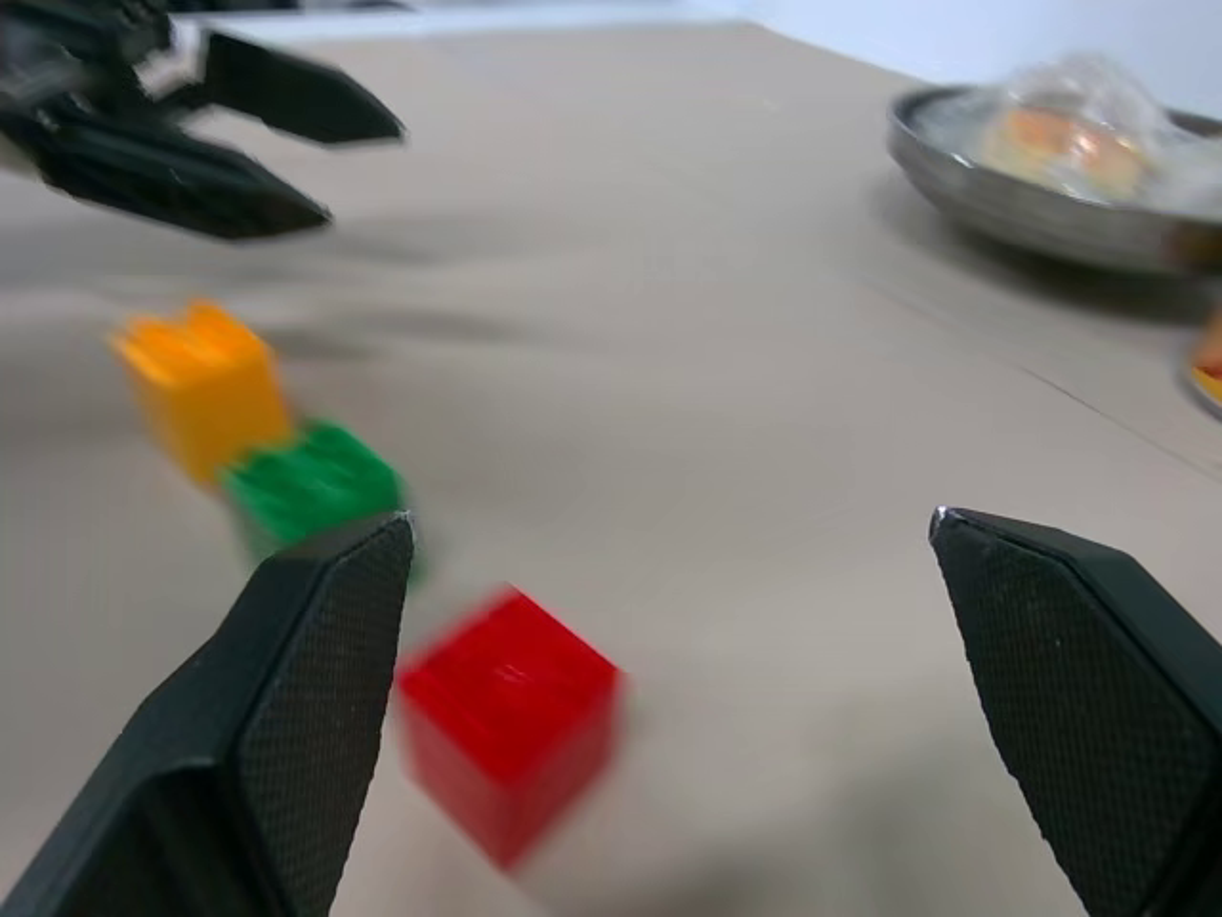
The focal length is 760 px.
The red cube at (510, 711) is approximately 0.042 metres in width.
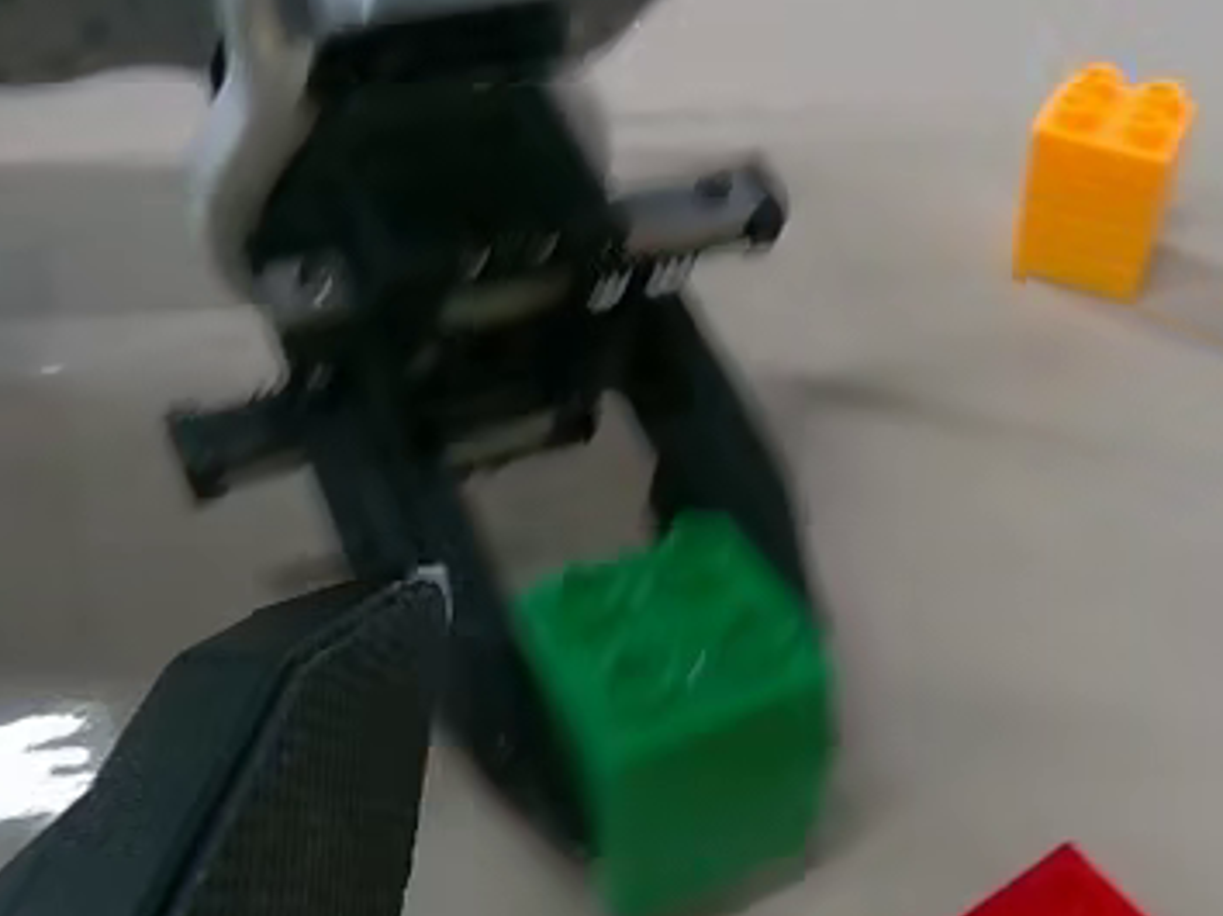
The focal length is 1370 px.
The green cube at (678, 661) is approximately 0.034 metres in width.
